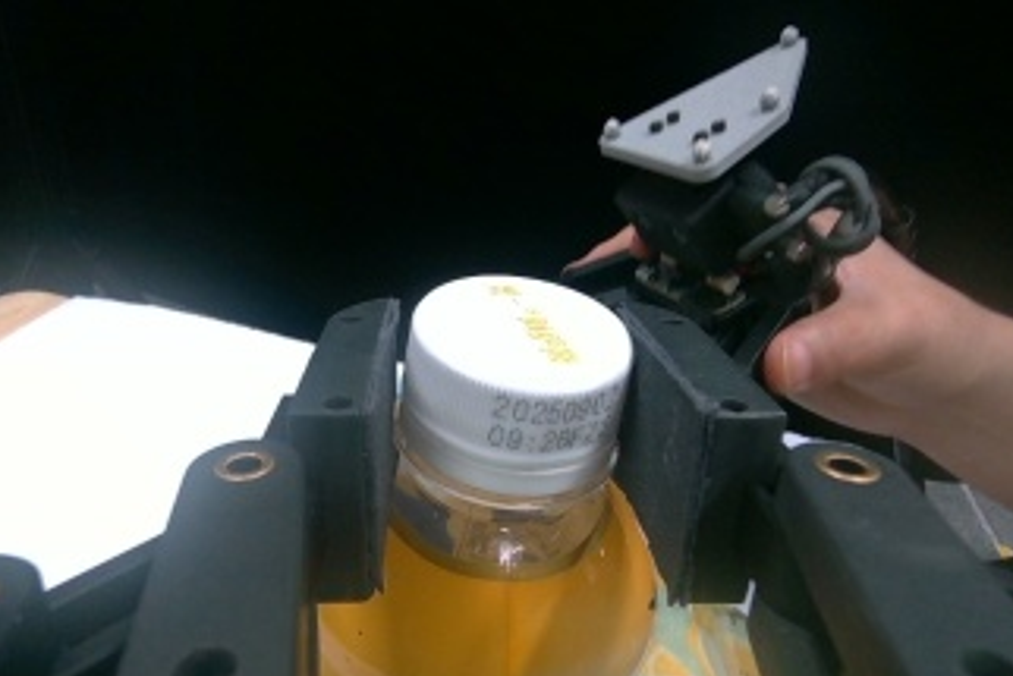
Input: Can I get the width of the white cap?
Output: approx. 0.030 metres
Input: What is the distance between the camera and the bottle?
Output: approx. 0.097 metres
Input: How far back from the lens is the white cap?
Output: approx. 0.091 metres
